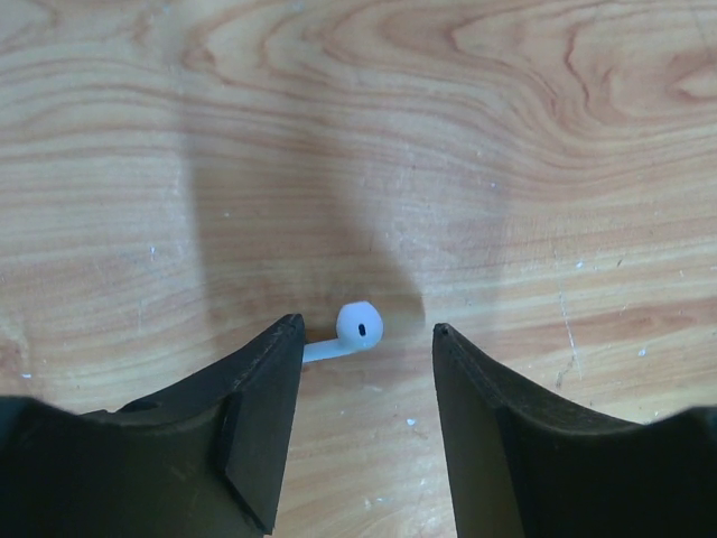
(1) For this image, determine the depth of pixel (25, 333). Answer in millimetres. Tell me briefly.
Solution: The depth of pixel (25, 333) is 135 millimetres.
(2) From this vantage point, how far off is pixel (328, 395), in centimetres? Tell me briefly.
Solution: The distance from the camera to pixel (328, 395) is 16.3 centimetres.
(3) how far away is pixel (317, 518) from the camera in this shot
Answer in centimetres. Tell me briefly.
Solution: The distance from the camera to pixel (317, 518) is 18.2 centimetres.
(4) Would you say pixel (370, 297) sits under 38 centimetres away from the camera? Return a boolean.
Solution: true
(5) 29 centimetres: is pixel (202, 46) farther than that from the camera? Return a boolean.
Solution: false
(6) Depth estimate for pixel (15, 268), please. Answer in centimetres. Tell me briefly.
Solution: From where the picture was taken, pixel (15, 268) is about 12.9 centimetres away.
